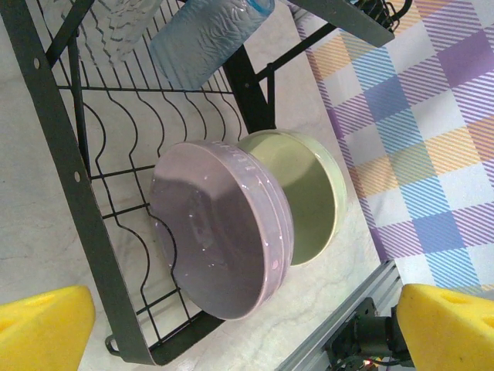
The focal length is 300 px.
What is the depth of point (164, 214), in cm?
31.5
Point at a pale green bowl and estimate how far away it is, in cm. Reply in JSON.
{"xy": [312, 193], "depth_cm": 35.7}
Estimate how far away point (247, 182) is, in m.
0.209
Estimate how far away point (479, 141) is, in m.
0.650
